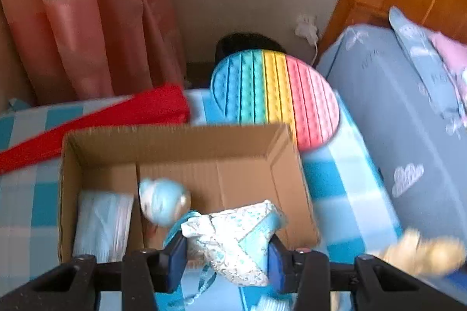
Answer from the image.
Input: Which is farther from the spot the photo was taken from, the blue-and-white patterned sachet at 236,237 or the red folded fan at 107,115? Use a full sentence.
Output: Comparing how far the blue-and-white patterned sachet at 236,237 and the red folded fan at 107,115 are from the camera, the farther is the red folded fan.
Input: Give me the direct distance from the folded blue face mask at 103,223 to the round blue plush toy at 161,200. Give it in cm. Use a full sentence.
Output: The distance of the folded blue face mask at 103,223 from the round blue plush toy at 161,200 is about 6.0 cm.
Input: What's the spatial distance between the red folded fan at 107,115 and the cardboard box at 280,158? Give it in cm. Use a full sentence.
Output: The vector from the red folded fan at 107,115 to the cardboard box at 280,158 has a length of 21.4 cm.
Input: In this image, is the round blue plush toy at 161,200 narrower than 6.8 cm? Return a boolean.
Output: True
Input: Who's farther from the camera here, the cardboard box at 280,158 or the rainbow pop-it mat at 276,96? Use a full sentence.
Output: Between the cardboard box at 280,158 and the rainbow pop-it mat at 276,96, the greater distance from the camera belongs to the rainbow pop-it mat.
